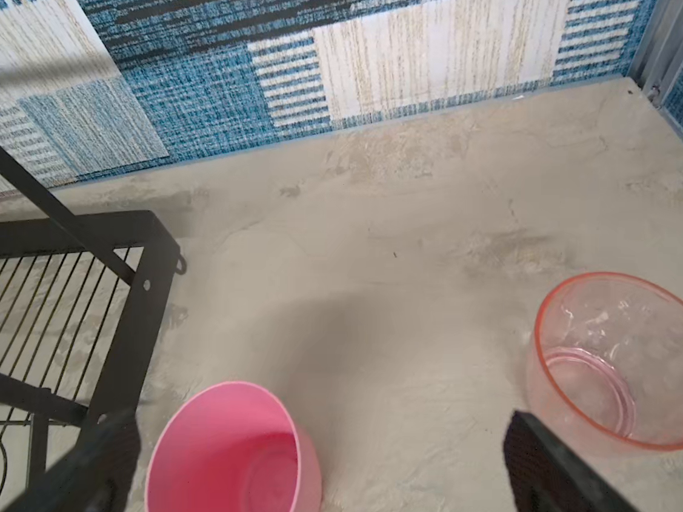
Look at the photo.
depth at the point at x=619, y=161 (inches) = 15.0
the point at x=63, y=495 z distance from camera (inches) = 2.8
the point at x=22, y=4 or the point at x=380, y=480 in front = point at x=380, y=480
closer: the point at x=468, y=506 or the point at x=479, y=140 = point at x=468, y=506
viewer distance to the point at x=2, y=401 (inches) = 8.2
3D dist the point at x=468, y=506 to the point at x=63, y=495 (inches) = 10.3
